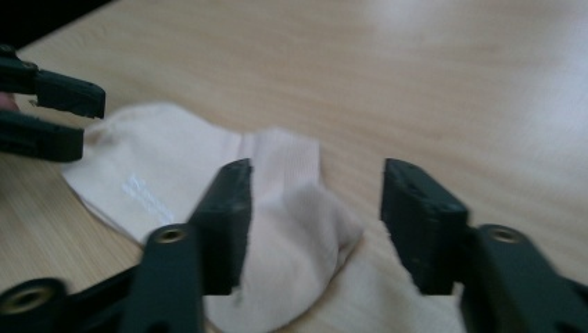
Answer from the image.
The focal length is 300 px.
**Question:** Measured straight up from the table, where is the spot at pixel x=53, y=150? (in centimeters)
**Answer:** It's 2.9cm up.

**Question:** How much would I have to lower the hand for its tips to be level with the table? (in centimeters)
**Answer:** I'd estimate 3.5cm.

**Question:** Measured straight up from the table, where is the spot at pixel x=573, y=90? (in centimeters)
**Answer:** Its height is 0.0cm.

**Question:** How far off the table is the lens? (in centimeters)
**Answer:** The camera is at 12.6cm.

